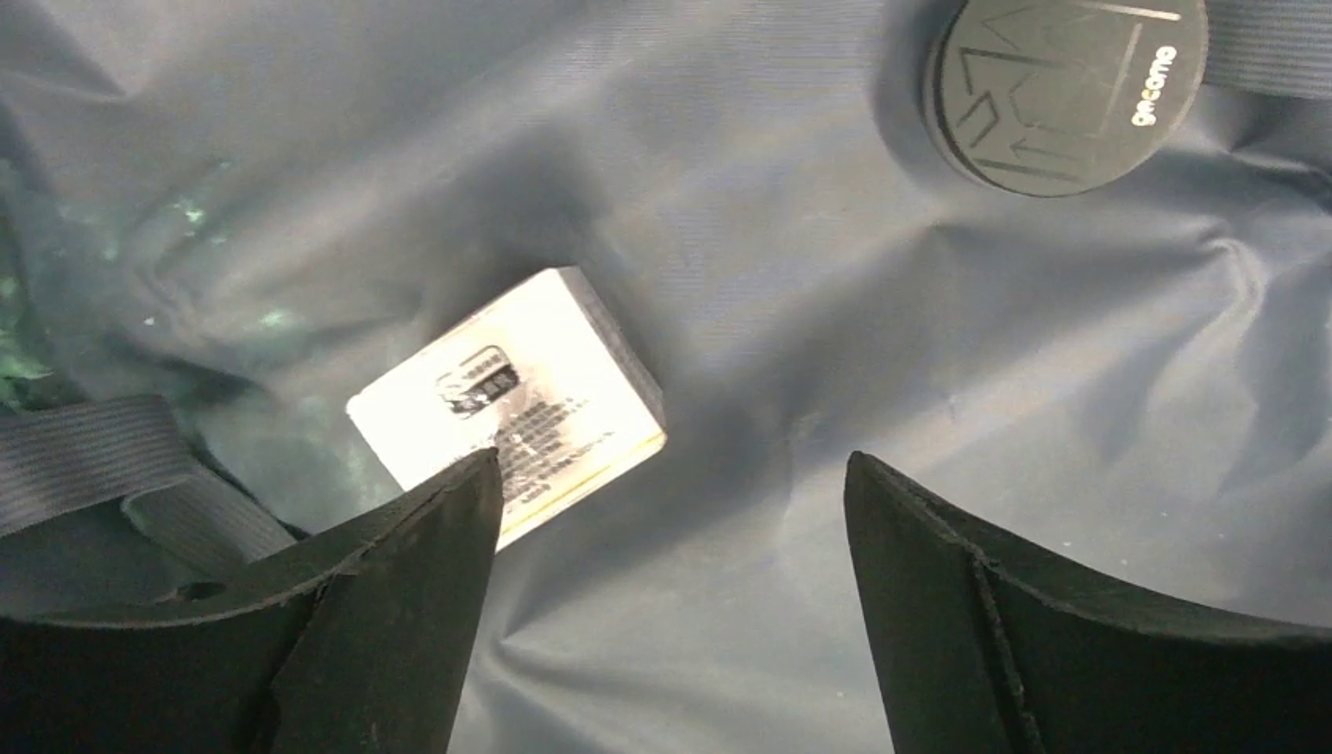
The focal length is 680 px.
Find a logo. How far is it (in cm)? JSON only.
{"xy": [1155, 87], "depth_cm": 16.7}
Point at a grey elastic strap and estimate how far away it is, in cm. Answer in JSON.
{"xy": [80, 456], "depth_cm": 14.6}
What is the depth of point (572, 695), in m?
0.196
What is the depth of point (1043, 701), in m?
0.069
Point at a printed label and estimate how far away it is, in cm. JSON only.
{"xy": [483, 380], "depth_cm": 14.9}
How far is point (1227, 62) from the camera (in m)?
0.172
